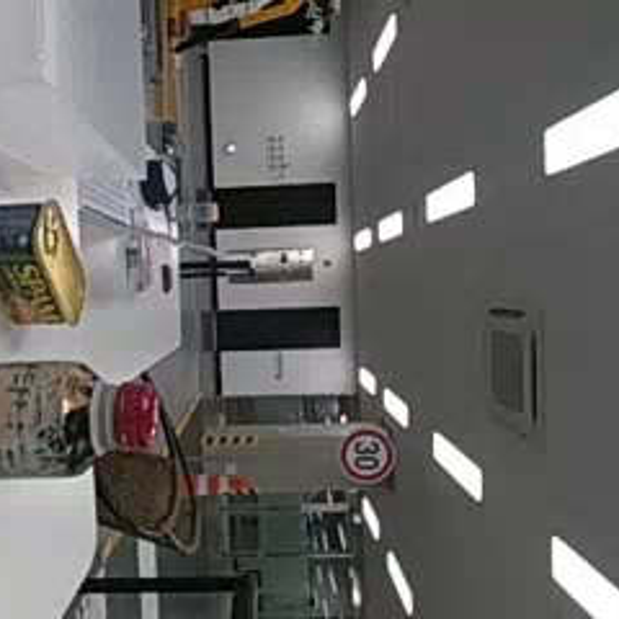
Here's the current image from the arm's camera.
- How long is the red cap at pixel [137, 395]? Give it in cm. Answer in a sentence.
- At its longest, the red cap at pixel [137, 395] measures roughly 3.6cm.
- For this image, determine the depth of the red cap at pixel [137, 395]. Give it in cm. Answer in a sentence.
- The red cap at pixel [137, 395] has a depth from the camera of 30.7cm.
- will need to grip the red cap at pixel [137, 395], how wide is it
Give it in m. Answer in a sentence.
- To grasp the red cap at pixel [137, 395], the gripper must open about 0.022m.
